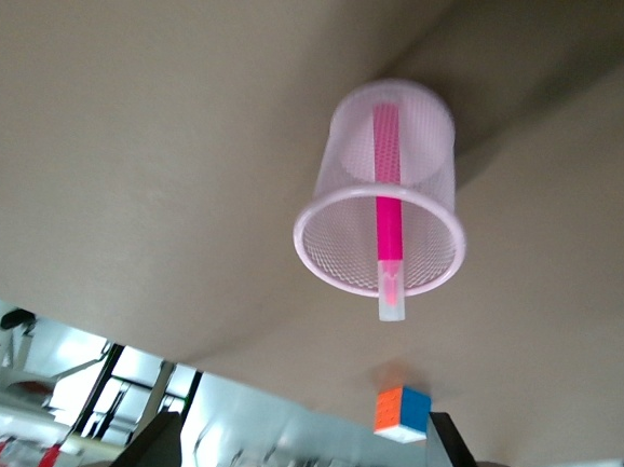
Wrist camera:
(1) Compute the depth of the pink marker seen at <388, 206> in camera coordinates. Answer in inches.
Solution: 9.0 in
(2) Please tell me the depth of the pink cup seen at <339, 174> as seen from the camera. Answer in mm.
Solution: 201 mm
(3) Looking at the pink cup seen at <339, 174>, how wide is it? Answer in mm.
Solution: 75 mm
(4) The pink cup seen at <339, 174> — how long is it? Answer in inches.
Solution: 4.8 in
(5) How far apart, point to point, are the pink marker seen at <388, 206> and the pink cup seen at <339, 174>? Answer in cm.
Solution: 4.0 cm
